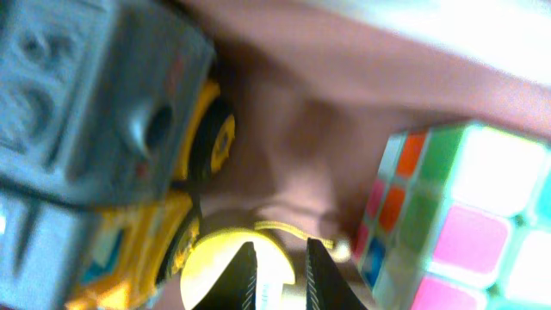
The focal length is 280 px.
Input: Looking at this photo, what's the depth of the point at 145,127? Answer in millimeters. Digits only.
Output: 66
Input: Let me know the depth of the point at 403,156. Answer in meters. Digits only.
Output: 0.100
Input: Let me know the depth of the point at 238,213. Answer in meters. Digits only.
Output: 0.127
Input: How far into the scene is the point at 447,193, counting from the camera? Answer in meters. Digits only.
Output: 0.067
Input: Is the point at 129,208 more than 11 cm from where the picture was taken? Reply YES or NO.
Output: NO
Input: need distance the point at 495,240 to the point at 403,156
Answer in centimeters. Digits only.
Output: 3.9
